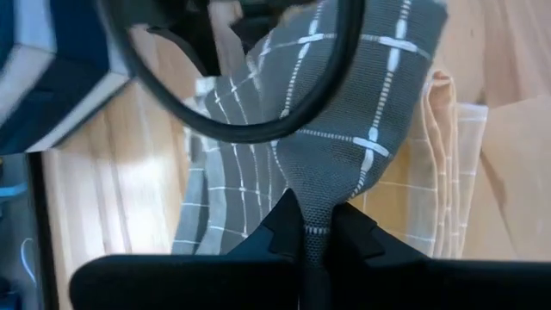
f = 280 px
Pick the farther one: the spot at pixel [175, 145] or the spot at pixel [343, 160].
The spot at pixel [175, 145]
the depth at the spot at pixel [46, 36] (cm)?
About 25.1 cm
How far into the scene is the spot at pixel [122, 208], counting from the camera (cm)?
About 36.3 cm
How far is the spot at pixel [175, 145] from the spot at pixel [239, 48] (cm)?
About 13.1 cm
